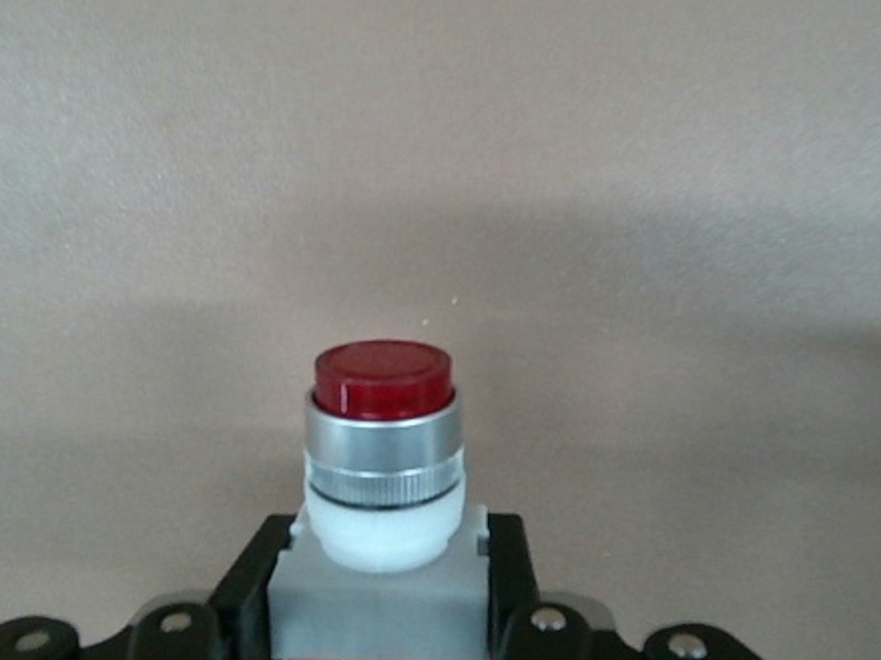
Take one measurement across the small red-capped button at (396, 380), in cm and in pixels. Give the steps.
True size ≈ 2.4 cm
Edges: (316, 380), (450, 380)
Apparent size = 450 − 316 = 134 px
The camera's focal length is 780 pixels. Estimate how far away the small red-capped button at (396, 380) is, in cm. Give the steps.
Depth = focal length × true size ÷ apparent size = 780 × 2.4 ÷ 134 = 14.0 cm
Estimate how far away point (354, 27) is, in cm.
20.1
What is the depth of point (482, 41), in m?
0.205
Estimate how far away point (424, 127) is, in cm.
20.6
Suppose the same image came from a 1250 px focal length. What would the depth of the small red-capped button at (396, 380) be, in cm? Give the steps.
Depth = focal length × true size ÷ apparent size = 1250 × 2.4 ÷ 134 = 22.4 cm
